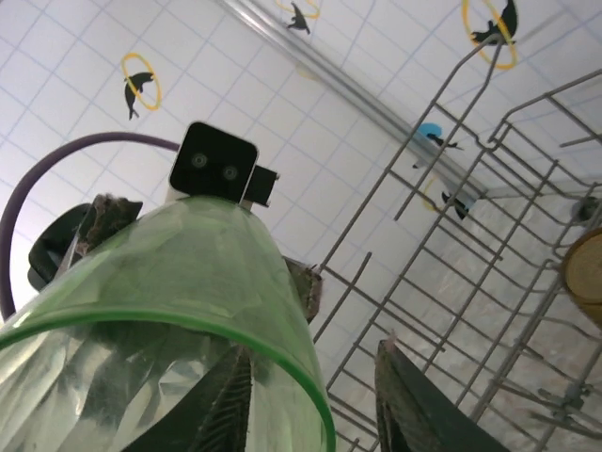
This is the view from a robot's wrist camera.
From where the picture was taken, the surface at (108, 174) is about 711 mm away.
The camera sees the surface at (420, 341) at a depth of 585 mm.
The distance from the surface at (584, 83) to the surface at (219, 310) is 473 mm.
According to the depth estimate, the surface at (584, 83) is 391 mm from the camera.
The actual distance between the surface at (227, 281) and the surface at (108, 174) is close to 713 mm.
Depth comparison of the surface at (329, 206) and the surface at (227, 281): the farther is the surface at (329, 206).
